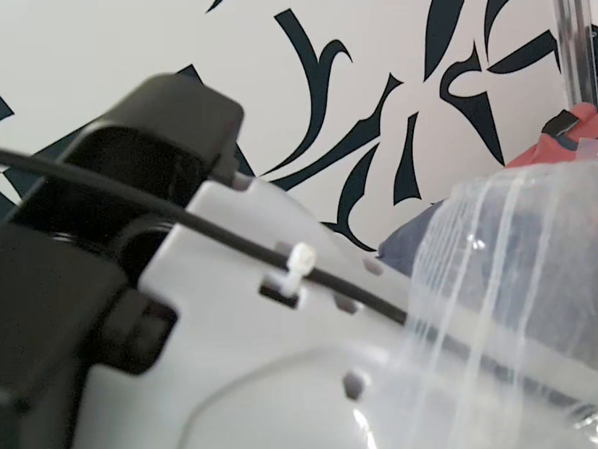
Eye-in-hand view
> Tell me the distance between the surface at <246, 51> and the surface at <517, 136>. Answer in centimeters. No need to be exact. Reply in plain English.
The actual distance between the surface at <246, 51> and the surface at <517, 136> is close to 38 cm.
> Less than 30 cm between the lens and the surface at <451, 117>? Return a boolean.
false
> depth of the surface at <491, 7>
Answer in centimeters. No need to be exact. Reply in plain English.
Relative to the camera, the surface at <491, 7> sits at a depth of 61 cm.
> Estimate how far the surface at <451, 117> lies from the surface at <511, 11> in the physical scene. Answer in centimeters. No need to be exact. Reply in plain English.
The straight-line distance between the surface at <511, 11> and the surface at <451, 117> is 14 cm.
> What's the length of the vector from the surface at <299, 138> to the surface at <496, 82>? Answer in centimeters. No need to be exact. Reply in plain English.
The estimated distance from the surface at <496, 82> to the surface at <299, 138> is 28 cm.
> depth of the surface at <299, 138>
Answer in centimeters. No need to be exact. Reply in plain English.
The surface at <299, 138> has a depth from the camera of 61 cm.
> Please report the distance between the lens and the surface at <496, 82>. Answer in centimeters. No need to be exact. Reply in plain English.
From the viewpoint of this photo, the surface at <496, 82> is 64 cm away.
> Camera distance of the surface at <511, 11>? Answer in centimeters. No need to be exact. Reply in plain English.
The z-distance from the camera to the surface at <511, 11> is 61 cm.
